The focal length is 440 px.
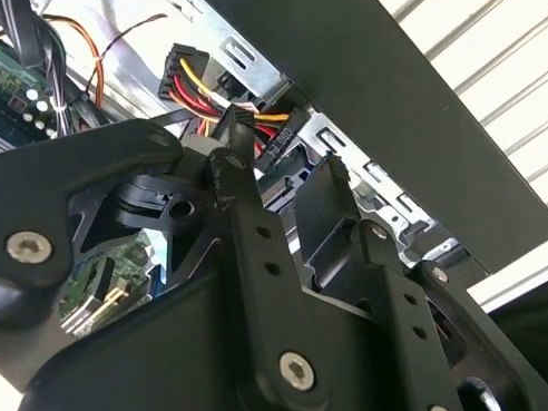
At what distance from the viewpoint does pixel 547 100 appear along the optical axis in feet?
1.15

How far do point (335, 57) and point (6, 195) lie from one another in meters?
0.10

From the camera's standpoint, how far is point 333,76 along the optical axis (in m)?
0.14

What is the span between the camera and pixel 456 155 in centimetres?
16.5

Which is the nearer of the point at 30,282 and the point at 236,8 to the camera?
the point at 30,282

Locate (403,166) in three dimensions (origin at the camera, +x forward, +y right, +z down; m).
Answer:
(0.167, 0.048, -0.015)

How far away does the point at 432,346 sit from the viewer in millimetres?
85

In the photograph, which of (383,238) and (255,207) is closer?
(255,207)

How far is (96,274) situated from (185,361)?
0.32m

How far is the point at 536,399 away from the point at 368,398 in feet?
0.13

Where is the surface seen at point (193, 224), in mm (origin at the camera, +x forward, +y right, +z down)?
(109, -20, 5)

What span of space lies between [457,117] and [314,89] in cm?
5.2

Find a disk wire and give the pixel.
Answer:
[268, 144]

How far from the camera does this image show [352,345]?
0.277 feet

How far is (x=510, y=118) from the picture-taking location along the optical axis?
360 mm

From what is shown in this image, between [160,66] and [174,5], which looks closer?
[174,5]

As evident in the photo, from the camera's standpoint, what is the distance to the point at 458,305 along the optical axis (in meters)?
0.11

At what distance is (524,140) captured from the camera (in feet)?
1.23
